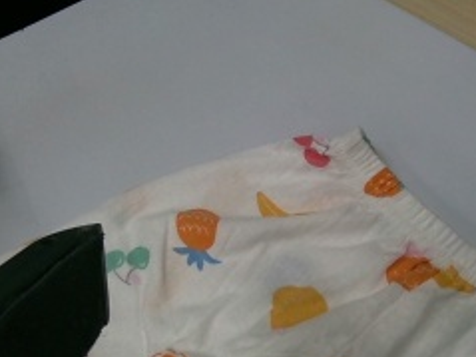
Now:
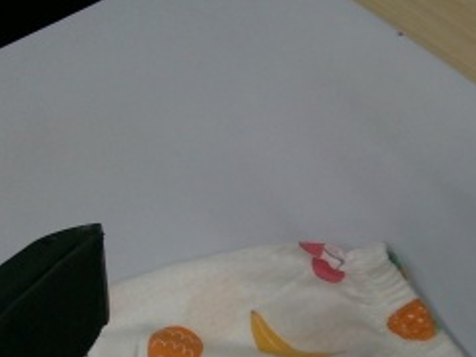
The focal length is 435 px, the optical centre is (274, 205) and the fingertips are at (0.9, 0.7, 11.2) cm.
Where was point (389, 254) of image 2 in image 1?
[363, 135]
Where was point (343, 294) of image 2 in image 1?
[329, 174]
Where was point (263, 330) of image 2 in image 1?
[267, 204]
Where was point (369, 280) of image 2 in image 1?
[349, 158]
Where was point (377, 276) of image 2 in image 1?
[355, 154]
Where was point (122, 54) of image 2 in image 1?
[138, 23]
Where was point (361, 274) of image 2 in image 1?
[342, 154]
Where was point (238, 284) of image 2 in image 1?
[245, 175]
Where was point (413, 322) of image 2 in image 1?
[383, 184]
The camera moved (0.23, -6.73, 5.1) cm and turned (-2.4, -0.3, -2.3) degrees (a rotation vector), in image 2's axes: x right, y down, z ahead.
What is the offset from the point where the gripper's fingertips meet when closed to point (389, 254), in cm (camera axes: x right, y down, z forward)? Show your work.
Same point in image 1: (363, 135)
Lens distortion: small
With the camera's turn undone = (363, 135) rotated by (2.4, 0.3, 2.3) degrees = (369, 120)
Disparity in y = 120 - 254 = -134 px
Pixels from centre = 120 - 205 = -85 px
Depth = (focal length * move down - pixels from centre * move ahead) / disparity = (435 * (-6.73) - (-85) * 5.1) / (-134) = (-2927.55 - (-433.5)) / (-134) = -2494.05 / (-134) = 18.6 cm
Right of the camera = (x - centre x) * depth / focal length = (389 - 274) * 18.6 / 435 = 4.9 cm
Down from the camera = (y - centre y) * depth / focal length = (254 - 205) * 18.6 / 435 = 2.1 cm
Offset = (right, down, depth) - fingertips = (4.9, 2.1, 18.6) - (0.9, 0.7, 11.2) = (4.0, 1.4, 7.4) cm
Between the fingers? no
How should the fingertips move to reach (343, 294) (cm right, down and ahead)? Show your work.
Same point in image 1: (329, 174)
Lens distortion: small
With the camera's turn undone = (329, 174) rotated by (2.4, 0.3, 2.3) degrees = (333, 158)
Disparity in y = 158 - 294 = -136 px
Pixels from centre = 158 - 205 = -47 px
Depth = (focal length * move down - pixels from centre * move ahead) / disparity = (435 * (-6.73) - (-47) * 5.1) / (-136) = (-2927.55 - (-239.7)) / (-136) = -2687.85 / (-136) = 19.8 cm
Right of the camera = (x - centre x) * depth / focal length = (343 - 274) * 19.8 / 435 = 3.1 cm
Down from the camera = (y - centre y) * depth / focal length = (294 - 205) * 19.8 / 435 = 4.1 cm
Offset = (right, down, depth) - fingertips = (3.1, 4.1, 19.8) - (0.9, 0.7, 11.2) = (2.2, 3.4, 8.6) cm
Between the fingers? no
